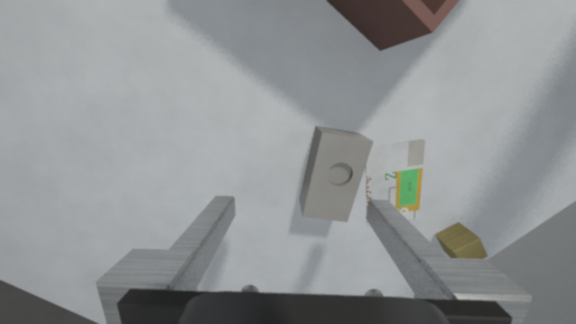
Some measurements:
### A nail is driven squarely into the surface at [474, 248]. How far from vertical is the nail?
1 degree

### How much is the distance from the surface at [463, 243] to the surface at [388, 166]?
0.11 m

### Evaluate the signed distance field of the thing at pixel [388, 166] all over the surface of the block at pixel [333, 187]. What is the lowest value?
0.01 m

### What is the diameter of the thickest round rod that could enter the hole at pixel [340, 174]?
0.02 m

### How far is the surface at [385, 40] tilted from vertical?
0 degrees

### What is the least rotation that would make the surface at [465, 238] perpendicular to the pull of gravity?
89 degrees

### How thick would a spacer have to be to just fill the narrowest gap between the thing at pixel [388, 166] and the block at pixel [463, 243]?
0.03 m

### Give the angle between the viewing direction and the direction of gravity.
20 degrees

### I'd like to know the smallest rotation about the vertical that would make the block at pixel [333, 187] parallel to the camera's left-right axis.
80 degrees

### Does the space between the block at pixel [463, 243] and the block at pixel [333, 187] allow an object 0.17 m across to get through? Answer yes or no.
no

